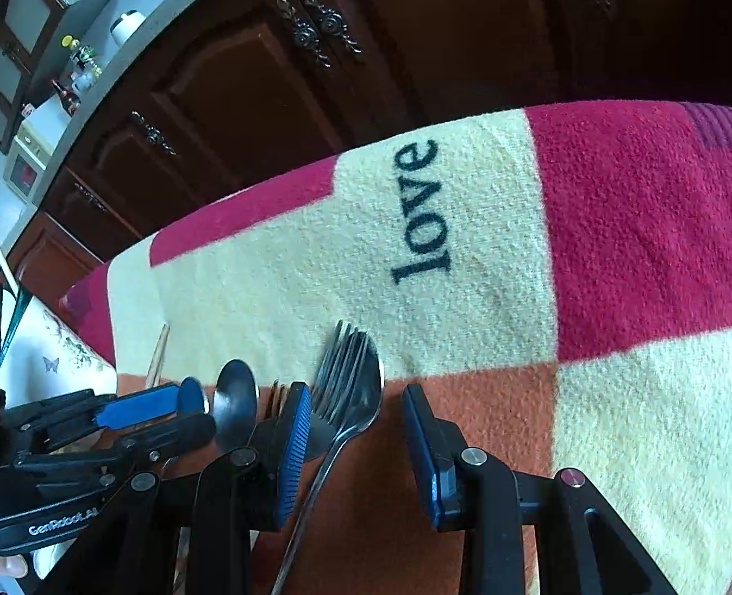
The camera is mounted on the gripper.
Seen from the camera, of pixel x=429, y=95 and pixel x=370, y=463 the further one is pixel x=429, y=95.
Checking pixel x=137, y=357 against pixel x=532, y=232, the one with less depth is pixel x=532, y=232.
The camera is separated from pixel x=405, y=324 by 13.2 cm.
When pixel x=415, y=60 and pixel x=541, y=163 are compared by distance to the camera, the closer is pixel x=541, y=163.
